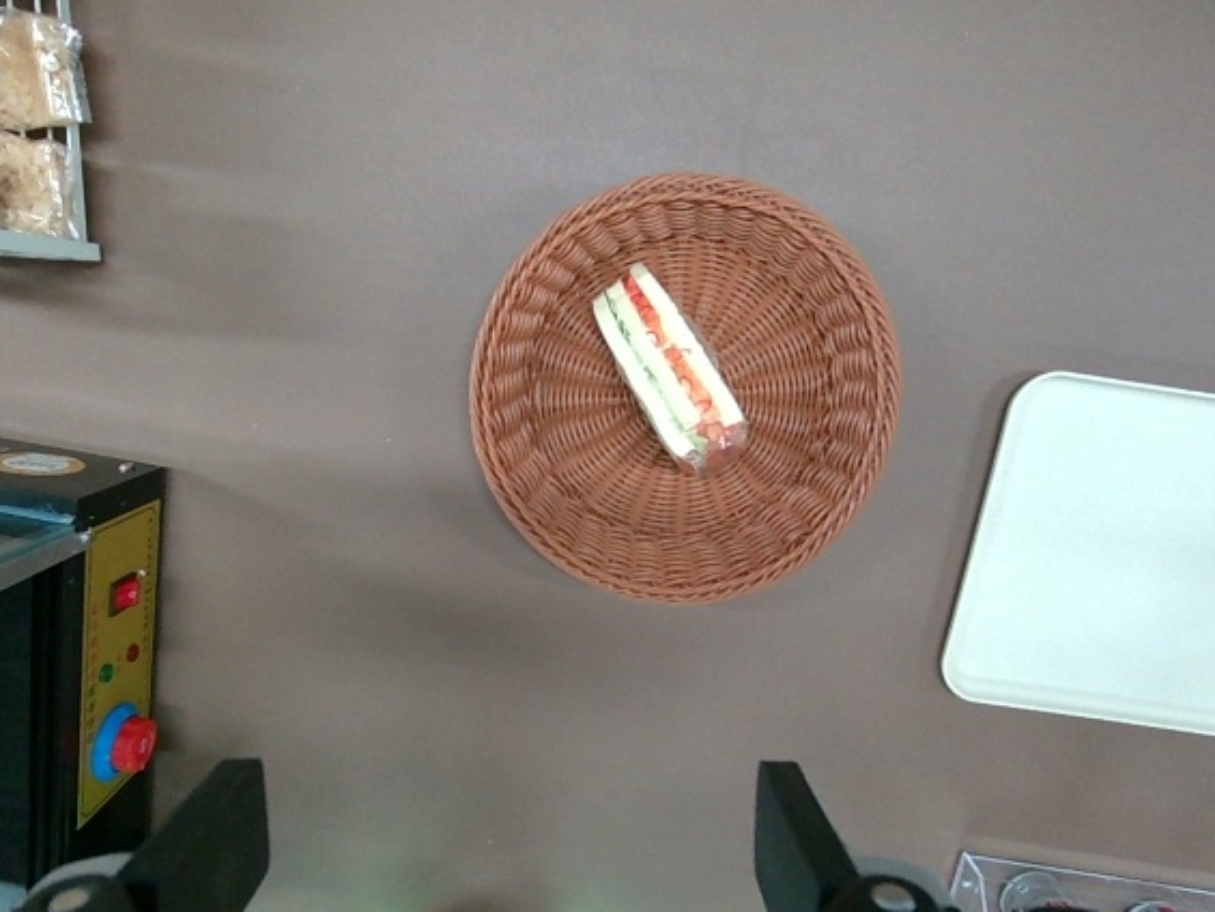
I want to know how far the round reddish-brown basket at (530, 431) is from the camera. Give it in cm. 61.8 cm.
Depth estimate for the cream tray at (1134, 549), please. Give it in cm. 64.3 cm.
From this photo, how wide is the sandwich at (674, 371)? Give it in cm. 5.1 cm.
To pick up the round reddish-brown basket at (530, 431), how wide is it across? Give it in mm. 293 mm.
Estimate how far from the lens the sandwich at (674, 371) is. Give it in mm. 522 mm.
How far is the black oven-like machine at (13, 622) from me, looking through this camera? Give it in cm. 54.4 cm.
